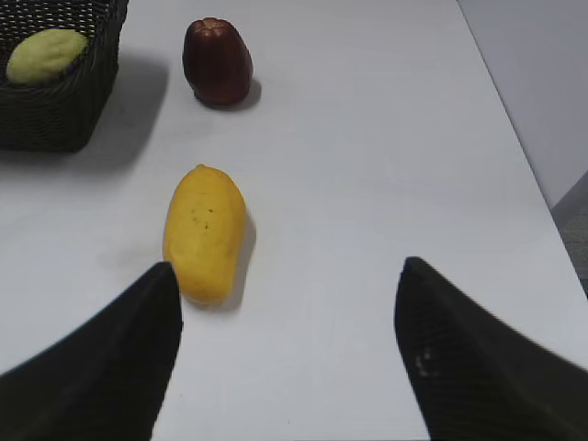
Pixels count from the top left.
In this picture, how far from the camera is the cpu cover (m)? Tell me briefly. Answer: I can't spot any cpu cover.
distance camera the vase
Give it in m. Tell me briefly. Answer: I can't tell, because I don't see any vase.
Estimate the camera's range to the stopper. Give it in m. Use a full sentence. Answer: I can't answer that: there isn't a stopper in the photo.
